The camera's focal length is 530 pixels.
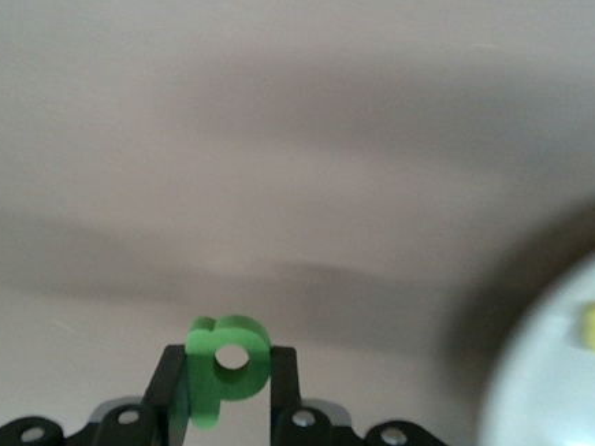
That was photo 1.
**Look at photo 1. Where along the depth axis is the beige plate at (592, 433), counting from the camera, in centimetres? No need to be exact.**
25cm.

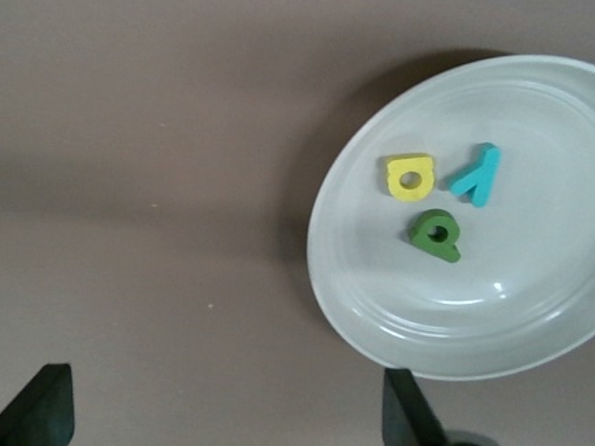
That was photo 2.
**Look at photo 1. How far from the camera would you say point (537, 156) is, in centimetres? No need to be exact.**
21cm.

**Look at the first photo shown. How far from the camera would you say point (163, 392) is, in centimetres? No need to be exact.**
13cm.

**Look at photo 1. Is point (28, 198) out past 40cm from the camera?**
No.

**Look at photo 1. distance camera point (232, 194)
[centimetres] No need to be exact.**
21cm.

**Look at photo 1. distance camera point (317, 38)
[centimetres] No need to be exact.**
19cm.

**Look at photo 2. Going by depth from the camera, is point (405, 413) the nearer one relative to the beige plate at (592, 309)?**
Yes.

